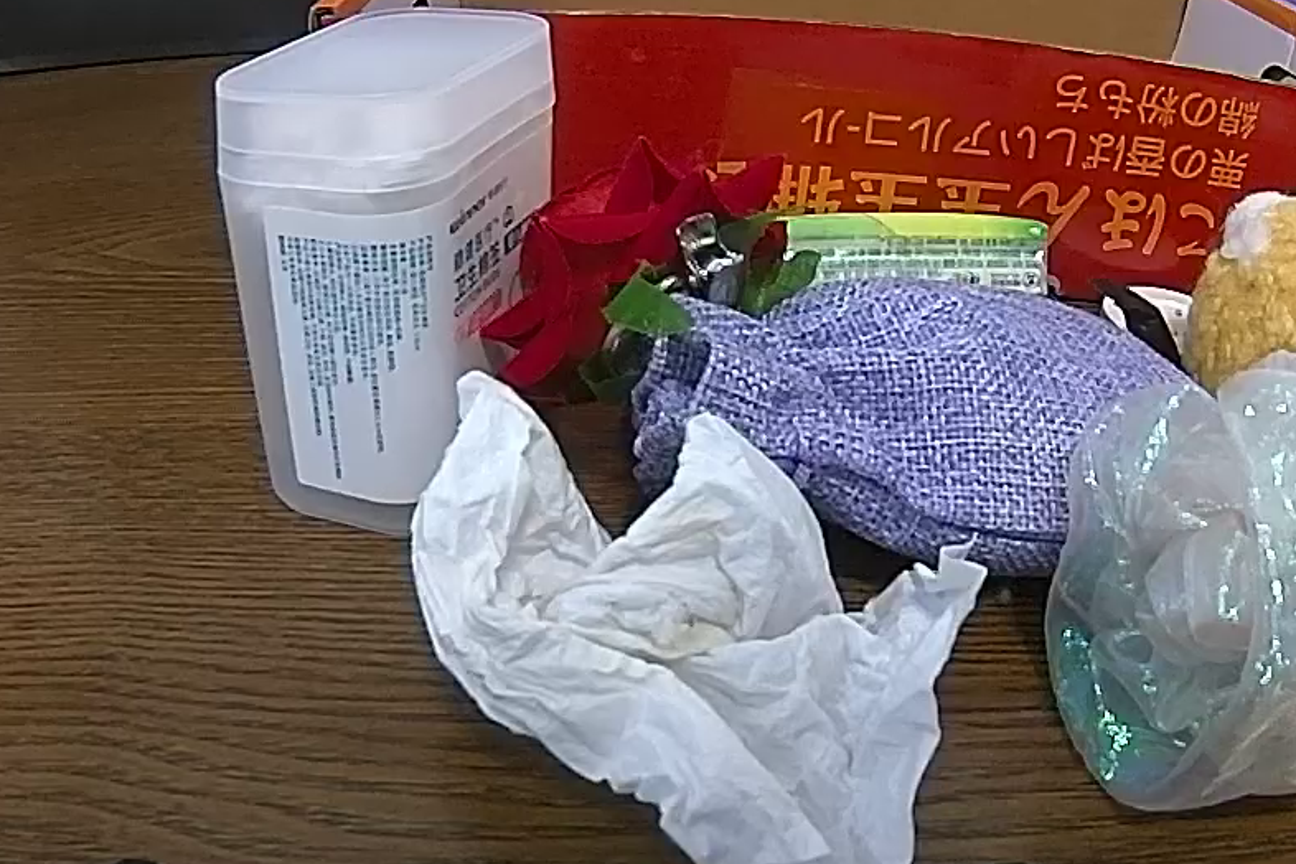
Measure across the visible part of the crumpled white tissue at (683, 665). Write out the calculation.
Real size ≈ 7.9 cm
Edges: (412, 518), (915, 791)
Size in pixels = √((915 − 412)² + (791 − 518)²) = 572 px
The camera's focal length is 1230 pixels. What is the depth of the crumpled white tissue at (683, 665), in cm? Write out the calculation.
Depth = focal length × real size ÷ size in pixels = 1230 × 7.9 ÷ 572 = 17.0 cm
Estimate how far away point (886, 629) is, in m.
0.172
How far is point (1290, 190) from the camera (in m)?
0.278
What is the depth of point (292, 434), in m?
0.212
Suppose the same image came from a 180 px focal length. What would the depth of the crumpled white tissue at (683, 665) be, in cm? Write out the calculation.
Depth = focal length × real size ÷ size in pixels = 180 × 7.9 ÷ 572 = 2.5 cm
